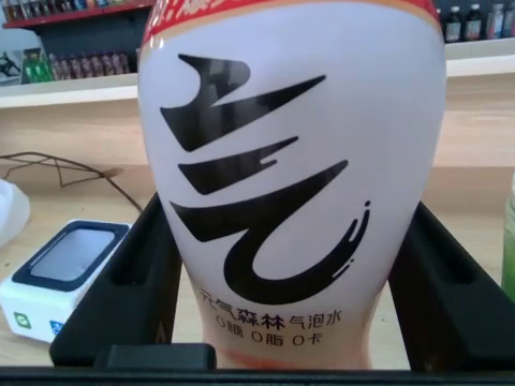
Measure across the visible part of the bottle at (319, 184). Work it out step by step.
Real size ≈ 6.3 cm
Edge pixels: (156, 184), (423, 184)
Size in pixels = 423 − 156 = 267 px
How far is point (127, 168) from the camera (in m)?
0.718
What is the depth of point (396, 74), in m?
0.065
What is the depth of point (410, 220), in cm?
9.1
